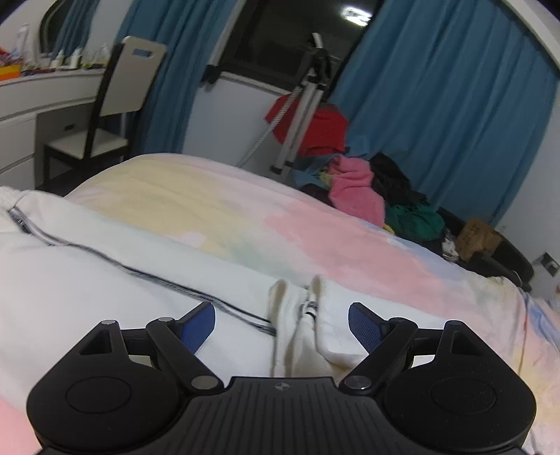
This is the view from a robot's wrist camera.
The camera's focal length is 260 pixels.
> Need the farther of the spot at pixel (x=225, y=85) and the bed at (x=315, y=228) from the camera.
spot at pixel (x=225, y=85)
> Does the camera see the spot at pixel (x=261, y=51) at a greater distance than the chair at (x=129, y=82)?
yep
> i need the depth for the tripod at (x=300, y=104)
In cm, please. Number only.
96.1
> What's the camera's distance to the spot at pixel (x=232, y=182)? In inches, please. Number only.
19.4
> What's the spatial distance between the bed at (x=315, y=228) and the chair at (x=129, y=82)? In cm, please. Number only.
111.6
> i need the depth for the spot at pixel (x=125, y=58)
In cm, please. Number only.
73.6
